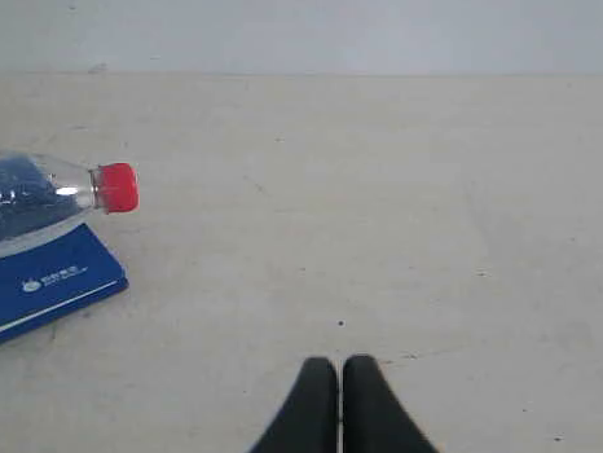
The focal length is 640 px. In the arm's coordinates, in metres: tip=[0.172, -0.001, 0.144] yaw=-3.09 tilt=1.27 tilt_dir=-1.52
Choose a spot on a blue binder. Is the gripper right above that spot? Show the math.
Blue binder: at (23, 293)
Spot straight below the gripper: below the picture
Gap right in the picture ≈ -0.181 m
Gap up in the picture ≈ 0.198 m
Picture right, in the arm's axes = (cos(yaw), sin(yaw)) = (cos(-3.09), sin(-3.09)) = (-0.999, -0.052)
Picture up, in the arm's axes = (-sin(yaw), cos(yaw)) = (0.052, -0.999)
Move = gap right * picture right + gap up * picture up = -0.181 * (-0.999, -0.052) + 0.198 * (0.052, -0.999) = (0.191, -0.188) m
Target = tip + move = (0.172, -0.001) + (0.191, -0.188) = (0.363, -0.189) m
Distance to move = sqrt(0.191^2 + (-0.188)^2) = 0.268 m
Lined up (within 0.02 m)? 0.268 >= 0.02, so no
